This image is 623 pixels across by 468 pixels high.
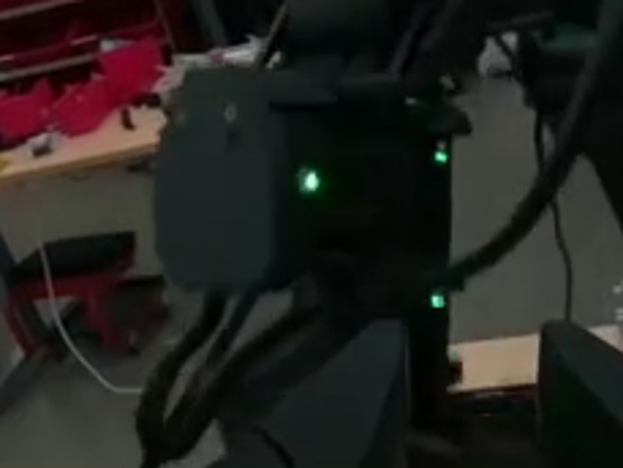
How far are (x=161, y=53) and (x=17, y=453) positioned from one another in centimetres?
135.4

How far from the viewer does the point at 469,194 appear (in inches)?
137.74

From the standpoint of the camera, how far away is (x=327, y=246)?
1.005 ft

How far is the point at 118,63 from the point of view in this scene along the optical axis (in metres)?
2.930

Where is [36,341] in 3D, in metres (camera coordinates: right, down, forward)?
(-0.965, 0.381, 3.256)

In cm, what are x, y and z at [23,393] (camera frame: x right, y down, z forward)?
(-96.6, 53.8, 310.9)

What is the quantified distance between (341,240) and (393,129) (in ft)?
0.149

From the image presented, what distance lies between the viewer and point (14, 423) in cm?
294.1

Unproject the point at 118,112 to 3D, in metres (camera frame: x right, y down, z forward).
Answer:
(-0.605, -0.386, 2.876)

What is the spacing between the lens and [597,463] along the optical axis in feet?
0.272

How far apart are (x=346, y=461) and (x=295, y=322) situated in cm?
24.7

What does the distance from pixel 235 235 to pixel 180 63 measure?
2693 millimetres

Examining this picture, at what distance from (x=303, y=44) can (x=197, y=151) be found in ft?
0.259

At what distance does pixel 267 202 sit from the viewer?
0.917 feet

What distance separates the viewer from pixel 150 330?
3.226 metres

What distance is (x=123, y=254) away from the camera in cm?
308.1

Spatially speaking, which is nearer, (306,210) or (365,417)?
(365,417)

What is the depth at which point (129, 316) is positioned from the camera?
3.164 m

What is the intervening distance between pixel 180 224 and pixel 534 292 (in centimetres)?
253.2
